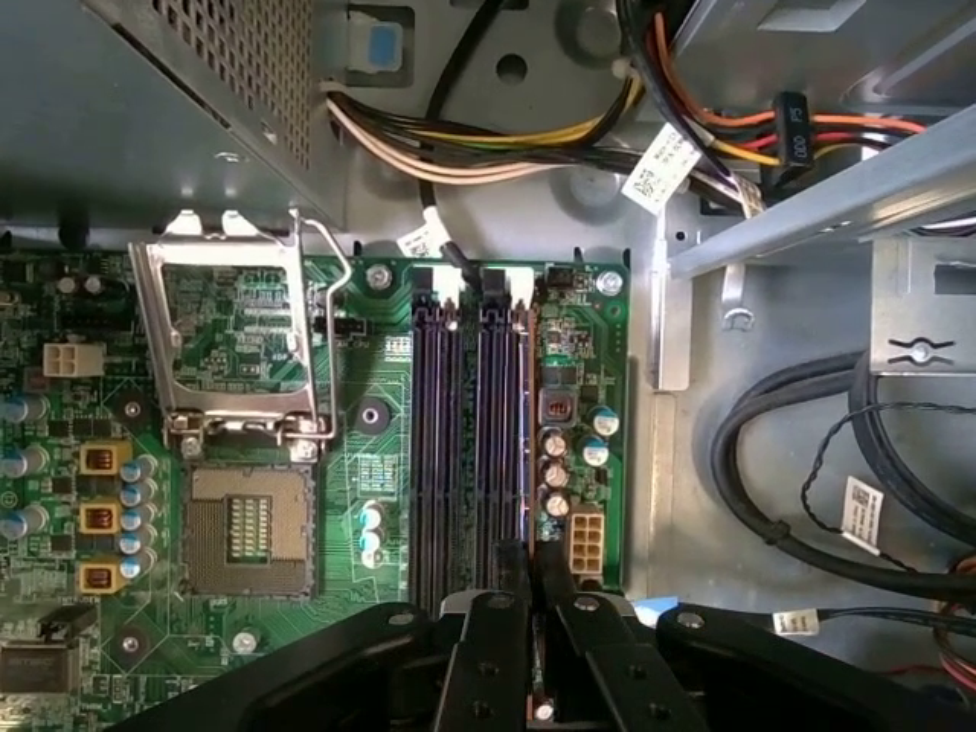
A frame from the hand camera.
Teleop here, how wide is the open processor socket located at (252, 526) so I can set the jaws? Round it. Approximately 4 centimeters.
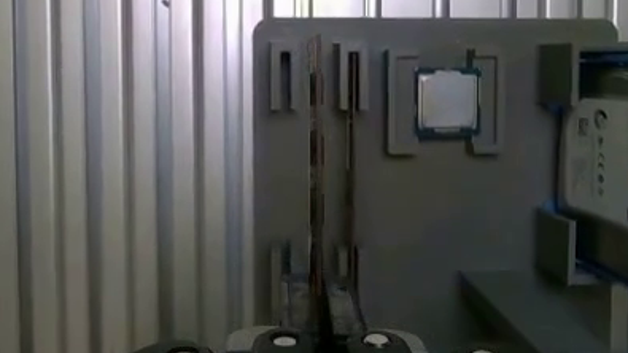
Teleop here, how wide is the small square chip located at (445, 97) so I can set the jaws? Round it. Approximately 3 centimeters.
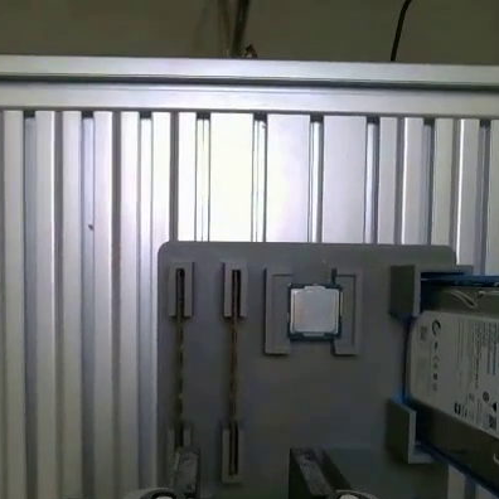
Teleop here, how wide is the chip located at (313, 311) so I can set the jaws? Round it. Approximately 3 centimeters.
